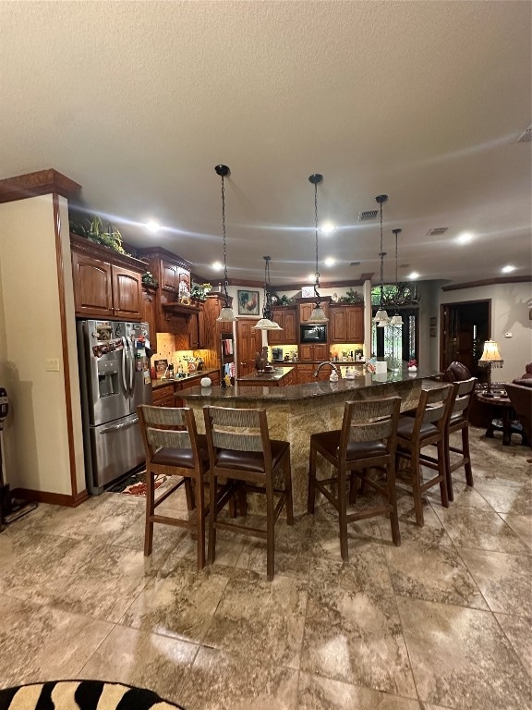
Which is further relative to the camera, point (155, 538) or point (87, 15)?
point (155, 538)

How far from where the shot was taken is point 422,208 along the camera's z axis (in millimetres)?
3404

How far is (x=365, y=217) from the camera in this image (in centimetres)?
360

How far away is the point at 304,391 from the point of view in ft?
8.11

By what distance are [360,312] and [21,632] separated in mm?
6859

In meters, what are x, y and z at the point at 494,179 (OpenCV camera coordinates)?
(2.20, -1.69, 2.82)

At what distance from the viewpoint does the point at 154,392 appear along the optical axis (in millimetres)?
3949

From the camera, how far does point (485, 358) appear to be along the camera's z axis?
5715 millimetres

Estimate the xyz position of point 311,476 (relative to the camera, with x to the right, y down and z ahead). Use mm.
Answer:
(381, 1012, 2438)

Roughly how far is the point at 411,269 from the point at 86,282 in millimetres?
6122

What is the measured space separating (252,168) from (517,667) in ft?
11.5

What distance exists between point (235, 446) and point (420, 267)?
6.12m

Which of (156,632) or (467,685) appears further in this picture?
(156,632)

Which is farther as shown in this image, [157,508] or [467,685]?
[157,508]

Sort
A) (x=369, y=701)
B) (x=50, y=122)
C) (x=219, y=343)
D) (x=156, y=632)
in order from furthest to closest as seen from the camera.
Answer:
(x=219, y=343), (x=50, y=122), (x=156, y=632), (x=369, y=701)

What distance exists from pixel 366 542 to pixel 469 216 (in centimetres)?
393

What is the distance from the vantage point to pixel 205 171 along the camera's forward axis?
2.56 m

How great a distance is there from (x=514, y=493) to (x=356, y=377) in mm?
1777

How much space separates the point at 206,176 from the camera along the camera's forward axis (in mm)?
2633

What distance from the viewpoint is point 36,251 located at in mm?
2678

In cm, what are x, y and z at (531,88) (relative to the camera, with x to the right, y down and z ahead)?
(161, -162, 177)

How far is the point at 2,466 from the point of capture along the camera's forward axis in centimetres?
266

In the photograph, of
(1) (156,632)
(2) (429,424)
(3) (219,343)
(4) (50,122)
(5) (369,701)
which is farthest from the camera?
(3) (219,343)
